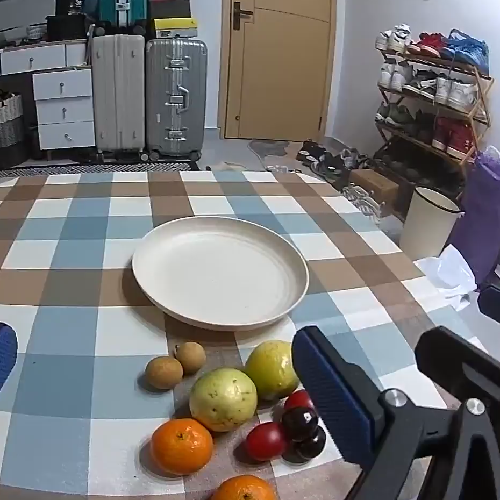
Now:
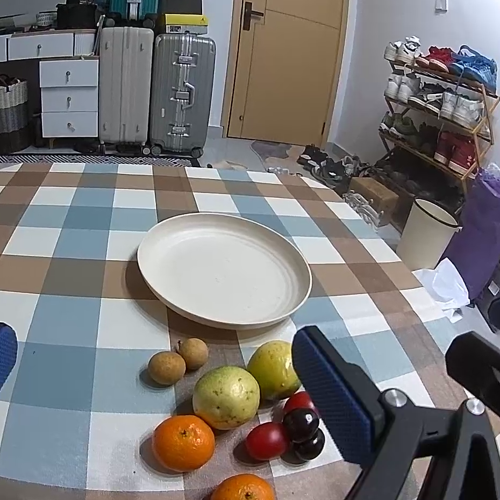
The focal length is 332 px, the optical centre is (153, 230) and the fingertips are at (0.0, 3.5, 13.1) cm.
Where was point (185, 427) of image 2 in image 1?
[181, 430]
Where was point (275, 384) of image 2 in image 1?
[272, 384]
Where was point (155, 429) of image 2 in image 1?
[153, 434]
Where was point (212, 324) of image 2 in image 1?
[209, 327]
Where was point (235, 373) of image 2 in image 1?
[230, 375]
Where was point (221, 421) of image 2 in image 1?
[218, 423]
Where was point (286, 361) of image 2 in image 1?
[282, 359]
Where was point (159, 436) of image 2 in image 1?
[157, 440]
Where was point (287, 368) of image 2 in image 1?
[283, 366]
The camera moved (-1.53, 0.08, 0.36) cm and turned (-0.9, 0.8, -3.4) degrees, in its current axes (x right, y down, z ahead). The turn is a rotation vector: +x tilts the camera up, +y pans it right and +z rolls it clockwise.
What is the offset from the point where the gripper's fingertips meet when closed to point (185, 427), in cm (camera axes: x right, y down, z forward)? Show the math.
Same point in image 1: (181, 430)
Lens distortion: too large to triangulate
Depth ≈ 23.5 cm
Right of the camera ≈ 2.6 cm
Down from the camera ≈ 16.0 cm
From the fingertips = (right, down, depth) - fingertips = (2.6, 16.0, 23.5) - (0.0, 3.5, 13.1) = (2.6, 12.5, 10.4) cm
Between the fingers? no
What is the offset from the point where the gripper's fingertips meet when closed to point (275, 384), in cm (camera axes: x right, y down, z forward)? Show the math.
Same point in image 1: (272, 384)
Lens distortion: too large to triangulate
Depth ≈ 27.2 cm
Right of the camera ≈ 11.4 cm
Down from the camera ≈ 14.5 cm
From the fingertips = (right, down, depth) - fingertips = (11.4, 14.5, 27.2) - (0.0, 3.5, 13.1) = (11.4, 11.0, 14.1) cm
Between the fingers? no
